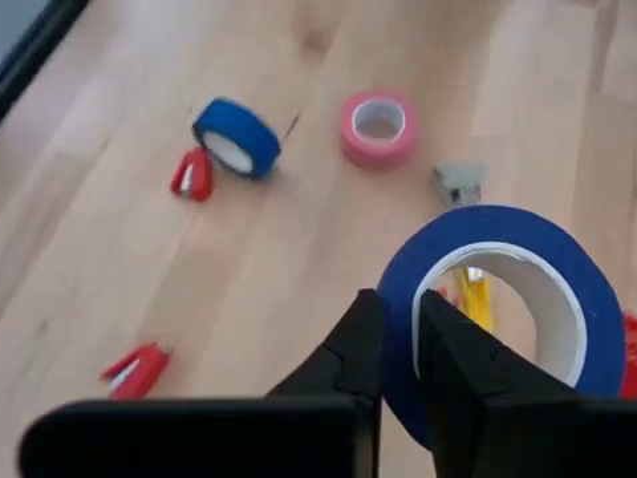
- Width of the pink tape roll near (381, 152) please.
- It measures about 5.8 centimetres.
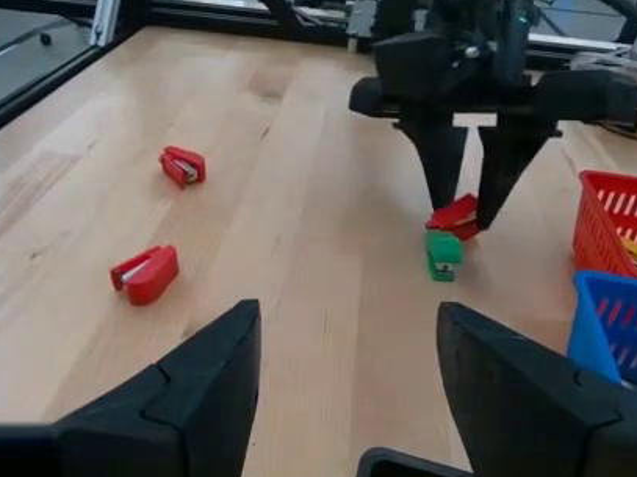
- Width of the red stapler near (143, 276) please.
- It measures about 3.4 centimetres.
